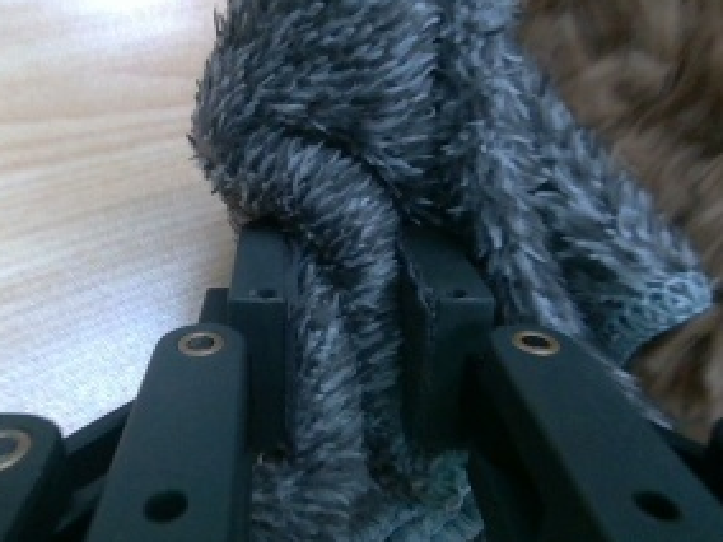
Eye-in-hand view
The spot at [44, 403] has a depth from the camera of 11.8 centimeters.
Measured from the camera, the spot at [589, 306] is 10.2 centimeters away.
By my estimate, the spot at [451, 324] is 8.4 centimeters from the camera.
The distance from the camera to the spot at [426, 123] is 9.6 centimeters.
From the viewpoint, the spot at [47, 268] is farther than the spot at [304, 215] by approximately 3.2 centimeters.
Seen from the camera, the spot at [612, 271] lies at a depth of 10.0 centimeters.
